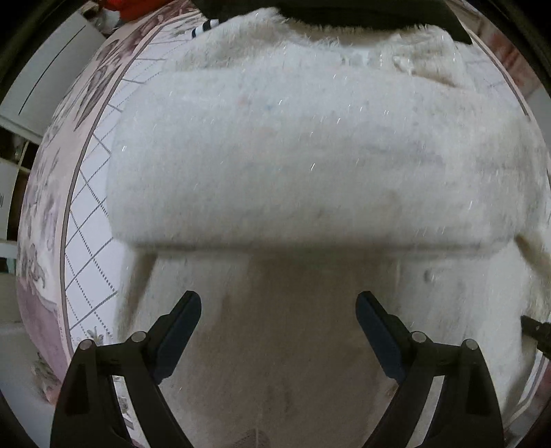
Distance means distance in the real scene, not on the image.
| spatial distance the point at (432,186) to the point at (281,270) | 14 cm |
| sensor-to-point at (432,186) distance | 14 cm |
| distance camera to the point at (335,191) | 15 cm |
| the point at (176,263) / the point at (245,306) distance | 7 cm |
